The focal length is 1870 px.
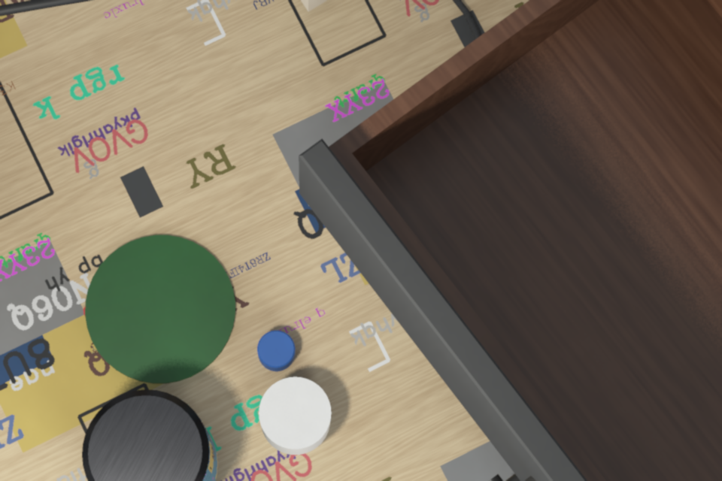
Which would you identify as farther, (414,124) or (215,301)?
(215,301)

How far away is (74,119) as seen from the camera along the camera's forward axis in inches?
48.46

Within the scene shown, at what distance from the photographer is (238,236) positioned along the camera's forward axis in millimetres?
1219

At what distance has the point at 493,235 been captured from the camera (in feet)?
2.72

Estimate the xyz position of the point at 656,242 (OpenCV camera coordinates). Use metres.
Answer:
(0.132, 0.001, 0.831)

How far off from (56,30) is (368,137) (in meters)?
0.52

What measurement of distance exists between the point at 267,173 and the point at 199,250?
0.225 ft

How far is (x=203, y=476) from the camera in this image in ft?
3.55

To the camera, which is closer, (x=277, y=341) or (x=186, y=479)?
(x=186, y=479)

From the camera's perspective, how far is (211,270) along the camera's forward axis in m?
1.21

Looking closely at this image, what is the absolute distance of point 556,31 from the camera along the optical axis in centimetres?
84.8

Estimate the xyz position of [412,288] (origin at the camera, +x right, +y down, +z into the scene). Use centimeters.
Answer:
(2.1, 1.9, 75.1)

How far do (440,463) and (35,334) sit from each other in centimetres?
27.3

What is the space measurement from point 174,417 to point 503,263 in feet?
1.06

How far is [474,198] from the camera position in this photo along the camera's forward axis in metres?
0.83

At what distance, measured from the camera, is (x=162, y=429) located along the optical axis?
42.67 inches

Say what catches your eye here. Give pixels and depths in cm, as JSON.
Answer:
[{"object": "cylinder", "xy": [276, 350], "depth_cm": 118.4}]

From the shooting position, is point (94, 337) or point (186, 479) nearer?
point (186, 479)
